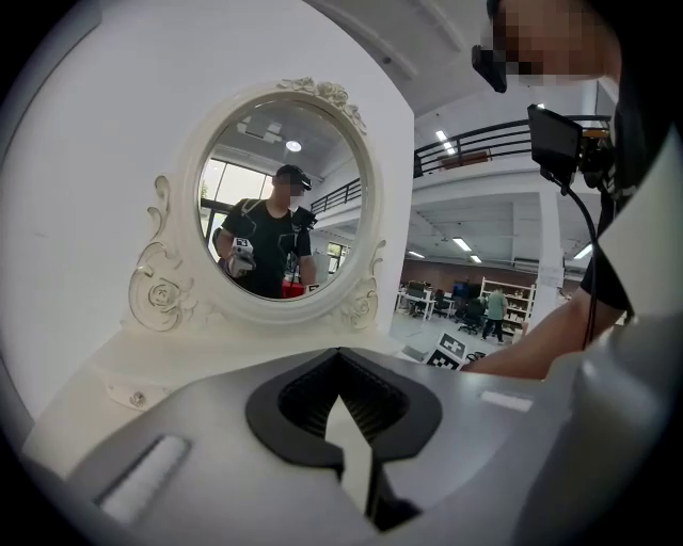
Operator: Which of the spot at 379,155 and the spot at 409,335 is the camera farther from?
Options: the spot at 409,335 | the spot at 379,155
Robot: the spot at 409,335
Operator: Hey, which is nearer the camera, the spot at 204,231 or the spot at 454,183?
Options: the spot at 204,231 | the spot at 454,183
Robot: the spot at 204,231
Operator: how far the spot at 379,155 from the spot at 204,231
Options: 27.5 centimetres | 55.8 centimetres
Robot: 55.8 centimetres
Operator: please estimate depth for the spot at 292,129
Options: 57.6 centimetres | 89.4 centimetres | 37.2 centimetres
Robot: 37.2 centimetres
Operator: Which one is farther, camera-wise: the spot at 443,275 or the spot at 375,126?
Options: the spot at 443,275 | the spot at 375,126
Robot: the spot at 443,275
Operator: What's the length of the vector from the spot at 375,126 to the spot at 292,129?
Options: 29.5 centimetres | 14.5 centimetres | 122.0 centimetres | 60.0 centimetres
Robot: 29.5 centimetres
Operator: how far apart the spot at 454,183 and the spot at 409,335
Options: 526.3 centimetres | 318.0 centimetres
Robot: 318.0 centimetres
